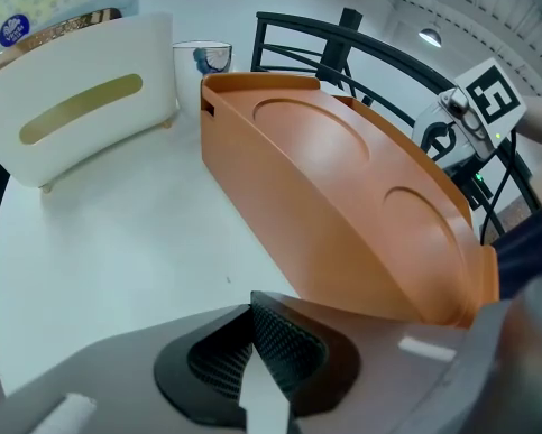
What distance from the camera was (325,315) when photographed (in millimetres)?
77

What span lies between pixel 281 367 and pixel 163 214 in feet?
0.581

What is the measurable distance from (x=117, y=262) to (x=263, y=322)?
0.159 metres

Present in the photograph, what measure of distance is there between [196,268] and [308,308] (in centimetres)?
11.4

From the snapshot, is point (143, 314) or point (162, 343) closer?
point (162, 343)

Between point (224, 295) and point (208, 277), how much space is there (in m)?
0.024

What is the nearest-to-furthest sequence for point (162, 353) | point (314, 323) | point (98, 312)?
point (162, 353) < point (314, 323) < point (98, 312)

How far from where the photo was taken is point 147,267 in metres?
0.137

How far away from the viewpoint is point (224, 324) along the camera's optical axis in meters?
0.074

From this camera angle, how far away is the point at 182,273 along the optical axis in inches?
5.74

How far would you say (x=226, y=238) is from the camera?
0.172 meters

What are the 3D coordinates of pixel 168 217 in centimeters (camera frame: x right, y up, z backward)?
(-11.2, 0.0, -16.6)

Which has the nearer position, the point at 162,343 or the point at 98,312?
the point at 162,343

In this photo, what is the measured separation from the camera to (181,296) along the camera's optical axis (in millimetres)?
136

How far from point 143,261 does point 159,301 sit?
0.144ft

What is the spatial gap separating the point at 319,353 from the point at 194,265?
0.136 meters

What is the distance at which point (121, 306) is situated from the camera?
4.45 inches

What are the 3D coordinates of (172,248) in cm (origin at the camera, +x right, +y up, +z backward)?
(-10.0, -3.3, -15.3)

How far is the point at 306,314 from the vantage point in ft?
0.257

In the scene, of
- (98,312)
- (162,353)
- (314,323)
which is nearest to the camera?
(162,353)

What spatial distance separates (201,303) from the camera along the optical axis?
139 mm

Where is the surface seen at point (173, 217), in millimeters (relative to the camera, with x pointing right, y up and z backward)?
(-107, 0, -167)

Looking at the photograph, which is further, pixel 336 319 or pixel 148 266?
pixel 148 266
